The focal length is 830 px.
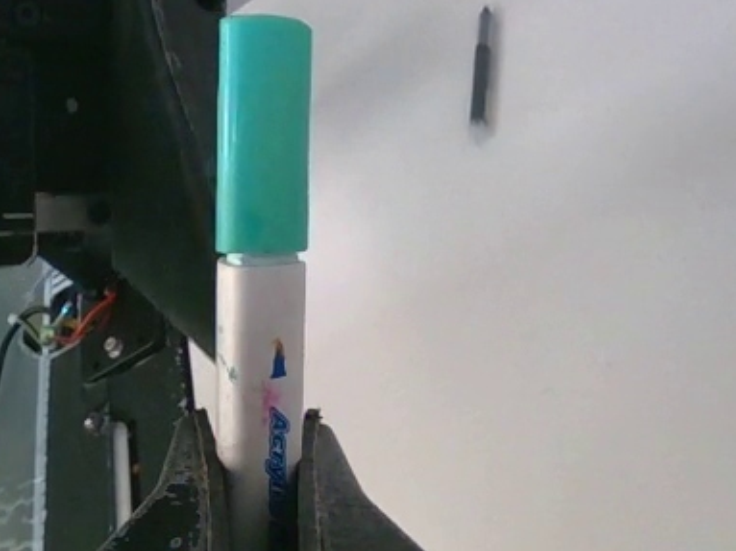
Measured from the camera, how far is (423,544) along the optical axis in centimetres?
38.7

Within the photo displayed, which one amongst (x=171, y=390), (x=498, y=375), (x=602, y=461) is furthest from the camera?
(x=171, y=390)

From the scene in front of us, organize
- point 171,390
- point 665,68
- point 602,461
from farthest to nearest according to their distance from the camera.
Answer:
point 171,390, point 665,68, point 602,461

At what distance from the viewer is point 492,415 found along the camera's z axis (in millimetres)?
409

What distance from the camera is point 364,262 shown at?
508 mm

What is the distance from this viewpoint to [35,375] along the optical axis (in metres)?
0.599

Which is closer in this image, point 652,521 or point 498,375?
point 652,521

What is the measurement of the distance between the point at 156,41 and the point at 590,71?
0.390m

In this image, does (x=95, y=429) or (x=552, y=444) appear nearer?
(x=552, y=444)

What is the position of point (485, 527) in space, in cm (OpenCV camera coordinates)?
(5.3, 11.5, 37.8)

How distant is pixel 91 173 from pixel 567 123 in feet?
1.142

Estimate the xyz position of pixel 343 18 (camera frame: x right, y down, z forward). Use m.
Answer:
(-0.022, -0.200, 0.666)

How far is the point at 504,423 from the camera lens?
0.403 meters

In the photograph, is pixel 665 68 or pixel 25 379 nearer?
pixel 665 68

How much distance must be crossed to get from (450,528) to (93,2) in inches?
11.34

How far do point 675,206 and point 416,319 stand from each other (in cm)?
14.2

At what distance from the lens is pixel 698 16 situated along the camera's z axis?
490 mm

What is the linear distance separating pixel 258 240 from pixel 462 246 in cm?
37.7

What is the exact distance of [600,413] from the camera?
1.258ft

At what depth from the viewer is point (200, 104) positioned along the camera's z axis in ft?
0.510

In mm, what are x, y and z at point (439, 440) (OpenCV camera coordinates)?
(34, 83, 414)

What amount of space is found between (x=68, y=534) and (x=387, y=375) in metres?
0.228

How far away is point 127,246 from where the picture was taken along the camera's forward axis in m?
0.182
